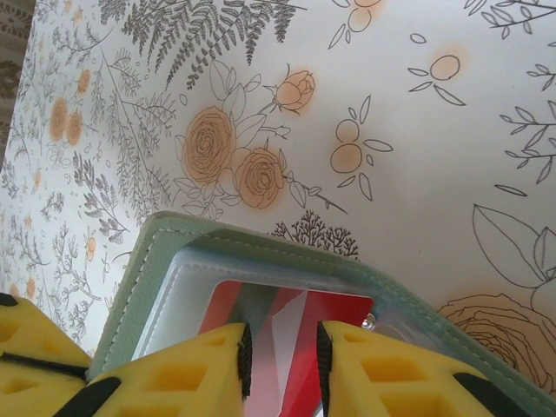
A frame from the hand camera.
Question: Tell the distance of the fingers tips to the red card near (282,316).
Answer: 0.006 m

